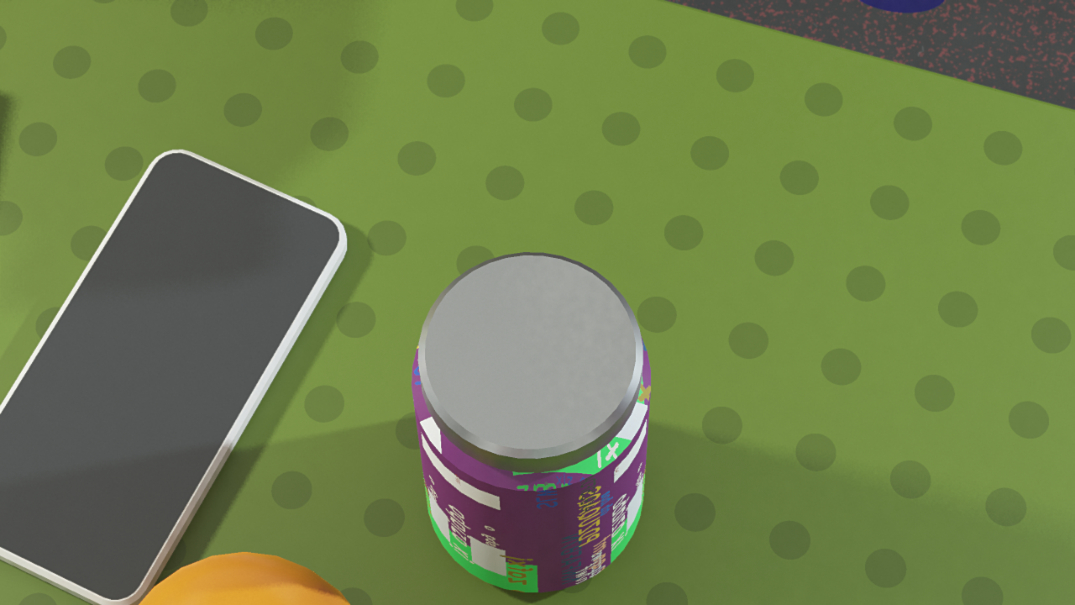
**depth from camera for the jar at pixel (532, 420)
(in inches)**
30.3 in

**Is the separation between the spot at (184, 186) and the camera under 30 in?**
no

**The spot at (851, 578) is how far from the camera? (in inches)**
34.3 in

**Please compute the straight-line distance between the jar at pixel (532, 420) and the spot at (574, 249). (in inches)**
6.2 in

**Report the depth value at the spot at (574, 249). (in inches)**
36.2 in

